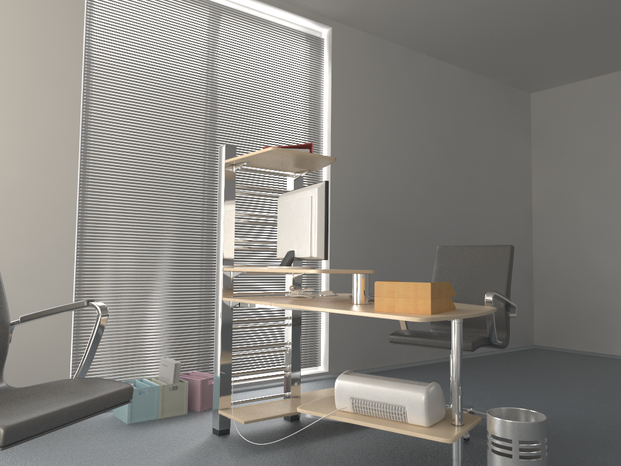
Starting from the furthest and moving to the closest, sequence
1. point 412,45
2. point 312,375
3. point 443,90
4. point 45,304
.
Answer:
point 443,90, point 412,45, point 312,375, point 45,304

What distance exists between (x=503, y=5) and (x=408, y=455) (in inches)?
139

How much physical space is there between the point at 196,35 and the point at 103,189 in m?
1.33

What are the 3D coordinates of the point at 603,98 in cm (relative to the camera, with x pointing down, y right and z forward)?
(-144, 314, 594)

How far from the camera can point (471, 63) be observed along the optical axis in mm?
5655

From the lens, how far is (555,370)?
16.3 feet

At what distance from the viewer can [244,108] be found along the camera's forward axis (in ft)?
13.8

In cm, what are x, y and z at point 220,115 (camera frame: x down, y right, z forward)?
(-86, -66, 409)

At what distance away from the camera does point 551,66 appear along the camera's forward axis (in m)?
5.71

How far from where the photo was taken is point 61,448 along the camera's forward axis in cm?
274

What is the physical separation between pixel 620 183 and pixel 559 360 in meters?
1.95

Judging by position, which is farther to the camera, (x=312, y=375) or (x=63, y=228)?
(x=312, y=375)

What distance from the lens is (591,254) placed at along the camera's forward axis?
19.6 feet

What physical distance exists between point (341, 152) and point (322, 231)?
222 cm

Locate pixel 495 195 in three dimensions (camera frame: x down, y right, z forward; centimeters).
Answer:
(-42, 202, 608)

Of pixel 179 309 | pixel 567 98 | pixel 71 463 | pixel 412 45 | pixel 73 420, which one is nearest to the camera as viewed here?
pixel 73 420

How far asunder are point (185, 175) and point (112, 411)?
1.61m

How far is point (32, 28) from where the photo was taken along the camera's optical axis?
3267 mm

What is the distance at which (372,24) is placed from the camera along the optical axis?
4.79 meters

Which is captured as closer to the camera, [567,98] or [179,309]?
[179,309]

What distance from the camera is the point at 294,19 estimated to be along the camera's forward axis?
456cm

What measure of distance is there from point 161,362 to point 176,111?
1.70 metres

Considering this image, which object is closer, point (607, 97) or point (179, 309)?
point (179, 309)
